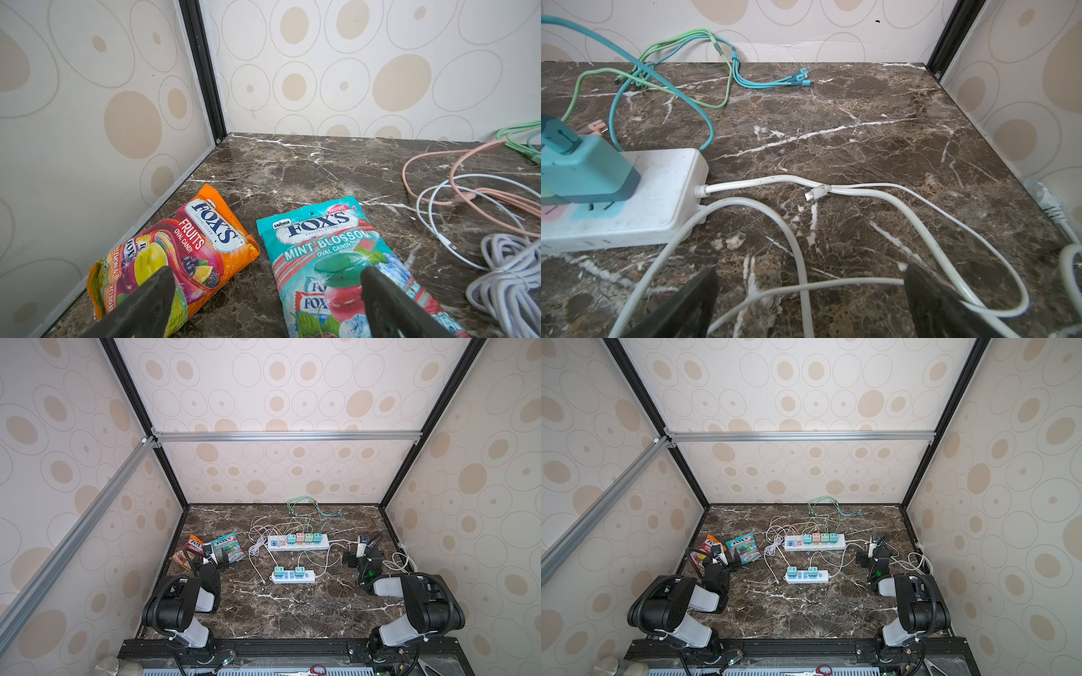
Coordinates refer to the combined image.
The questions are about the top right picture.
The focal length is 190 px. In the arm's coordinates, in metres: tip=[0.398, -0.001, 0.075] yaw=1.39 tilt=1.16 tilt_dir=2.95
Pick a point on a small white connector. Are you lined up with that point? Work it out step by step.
Small white connector: at (811, 194)
Spot straight below the gripper: (808, 294)
Gap right in the picture ≈ 0.004 m
Gap up in the picture ≈ 0.081 m
Picture right, in the arm's axes = (cos(yaw), sin(yaw)) = (cos(1.39), sin(1.39)) = (0.180, 0.984)
Picture up, in the arm's axes = (-sin(yaw), cos(yaw)) = (-0.984, 0.180)
Move = gap right × picture right + gap up × picture up = 0.004 × (0.180, 0.984) + 0.081 × (-0.984, 0.180) = (-0.079, 0.019) m
New position = tip + move = (0.398, -0.001) + (-0.079, 0.019) = (0.319, 0.018) m
Distance to move = √((-0.079)² + 0.019²) = 0.081 m
Lined up (within 0.02 m)? 0.081 ≥ 0.02, so no
